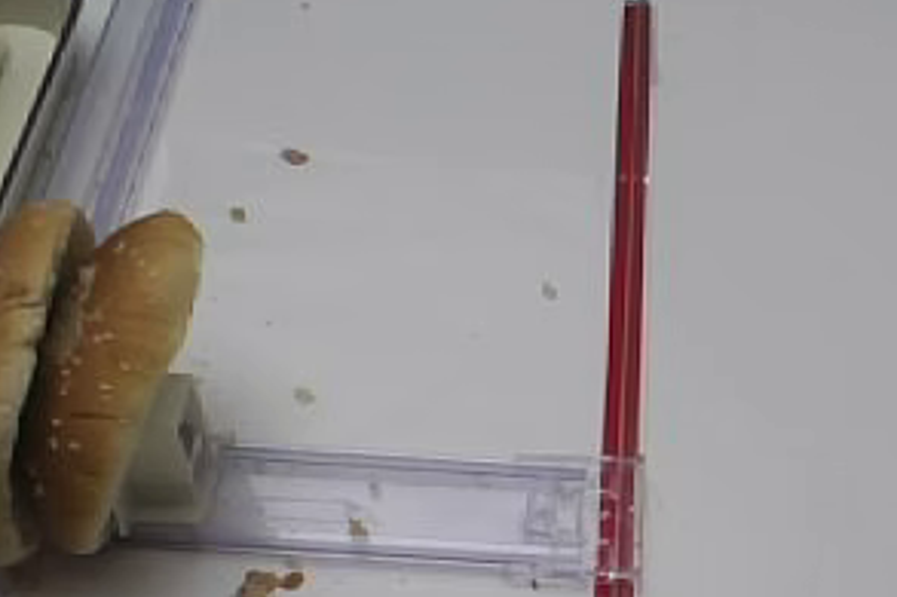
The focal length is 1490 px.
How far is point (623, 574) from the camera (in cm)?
40.2
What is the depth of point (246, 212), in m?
0.476
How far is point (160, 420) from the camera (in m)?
0.368
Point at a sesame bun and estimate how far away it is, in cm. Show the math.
Pixel: (117, 326)
Edges: (47, 541), (156, 215)
Apparent size = √((156 − 47)² + (541 − 215)²) = 344 px
Physical size ≈ 8.1 cm
Depth = focal length × physical size ÷ apparent size = 1490 × 8.1 ÷ 344 = 35.1 cm
